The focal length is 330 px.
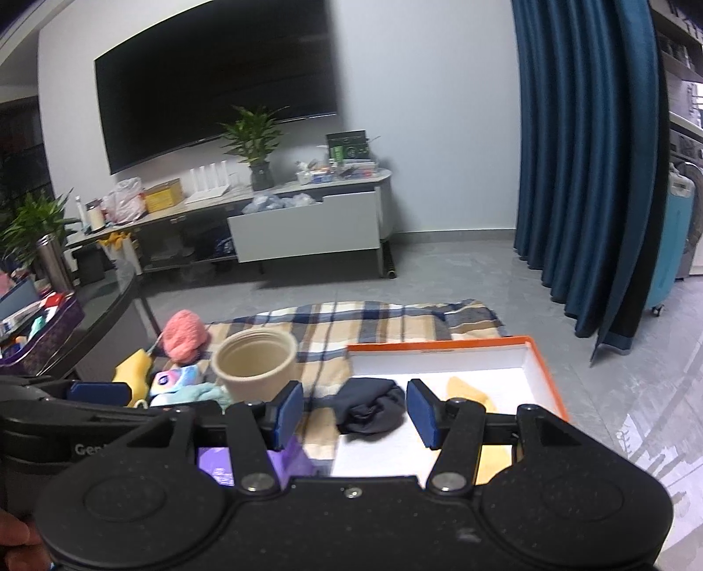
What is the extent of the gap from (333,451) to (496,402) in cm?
18.9

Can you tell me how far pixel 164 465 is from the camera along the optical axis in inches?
2.15

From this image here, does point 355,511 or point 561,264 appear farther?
point 561,264

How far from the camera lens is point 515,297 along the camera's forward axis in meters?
1.24

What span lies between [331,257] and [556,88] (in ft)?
4.60

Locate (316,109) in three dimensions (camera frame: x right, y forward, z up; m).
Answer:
(-0.176, 1.322, 0.939)

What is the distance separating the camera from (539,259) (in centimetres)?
136.2

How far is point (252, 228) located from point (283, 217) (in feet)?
0.45

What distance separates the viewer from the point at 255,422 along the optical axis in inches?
3.23

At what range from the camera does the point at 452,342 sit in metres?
0.38

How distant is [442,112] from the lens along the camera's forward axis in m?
1.36

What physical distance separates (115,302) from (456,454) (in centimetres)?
76.1

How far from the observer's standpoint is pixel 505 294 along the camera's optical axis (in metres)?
1.25

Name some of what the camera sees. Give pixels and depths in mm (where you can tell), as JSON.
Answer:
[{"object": "dark navy cloth", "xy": [371, 406], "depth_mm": 315}, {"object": "orange-rimmed white box", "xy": [440, 347], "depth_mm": 383}, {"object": "yellow cloth", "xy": [466, 389]}, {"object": "beige cup", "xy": [253, 363], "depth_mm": 354}]

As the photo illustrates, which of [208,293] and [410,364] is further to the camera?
[208,293]

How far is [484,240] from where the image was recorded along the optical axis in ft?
5.68

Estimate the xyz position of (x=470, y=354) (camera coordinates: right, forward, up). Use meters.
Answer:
(0.143, 0.380, -0.056)

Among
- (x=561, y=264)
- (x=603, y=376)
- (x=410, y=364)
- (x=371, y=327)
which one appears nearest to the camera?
(x=410, y=364)
